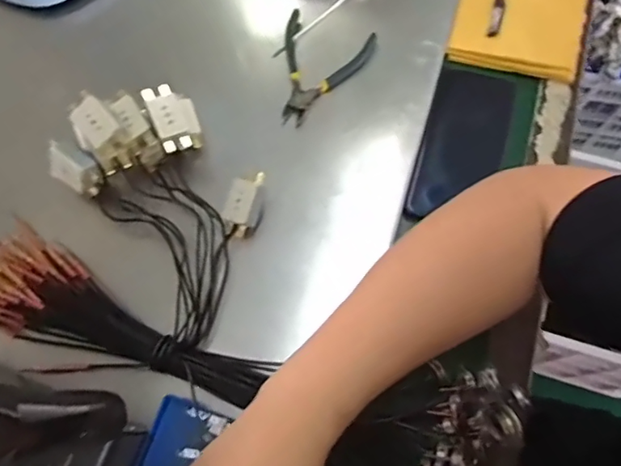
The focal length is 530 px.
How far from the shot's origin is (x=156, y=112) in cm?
46.1

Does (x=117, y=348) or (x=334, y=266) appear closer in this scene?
(x=117, y=348)

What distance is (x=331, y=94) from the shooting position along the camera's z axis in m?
0.52

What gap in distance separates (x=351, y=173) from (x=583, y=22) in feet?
1.02

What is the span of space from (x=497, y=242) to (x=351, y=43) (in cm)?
35.5

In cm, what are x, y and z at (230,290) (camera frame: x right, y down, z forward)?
(-7.1, 5.0, 46.7)

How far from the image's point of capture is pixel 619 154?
1.35 metres

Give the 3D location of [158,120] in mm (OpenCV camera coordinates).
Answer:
(-131, -97, 459)

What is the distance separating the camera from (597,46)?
1.06 m

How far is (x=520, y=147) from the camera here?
0.52 meters

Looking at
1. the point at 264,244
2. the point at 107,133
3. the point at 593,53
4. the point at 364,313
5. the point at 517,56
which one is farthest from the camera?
the point at 593,53

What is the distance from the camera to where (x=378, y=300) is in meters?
0.34

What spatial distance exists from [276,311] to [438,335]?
17.6 centimetres

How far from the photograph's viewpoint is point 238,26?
0.73 meters

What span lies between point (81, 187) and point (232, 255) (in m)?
0.14

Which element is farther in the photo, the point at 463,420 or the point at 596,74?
the point at 596,74

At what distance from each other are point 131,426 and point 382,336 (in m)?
0.21

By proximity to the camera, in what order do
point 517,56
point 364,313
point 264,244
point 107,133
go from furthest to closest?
point 517,56 > point 264,244 > point 107,133 > point 364,313

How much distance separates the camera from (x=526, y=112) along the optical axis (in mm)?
533

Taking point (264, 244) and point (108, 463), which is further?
point (264, 244)

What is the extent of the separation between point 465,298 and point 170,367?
0.23m

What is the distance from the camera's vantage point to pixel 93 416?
1.005ft

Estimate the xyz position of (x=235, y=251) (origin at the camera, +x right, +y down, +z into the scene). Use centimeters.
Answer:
(-6.7, 1.6, 47.6)
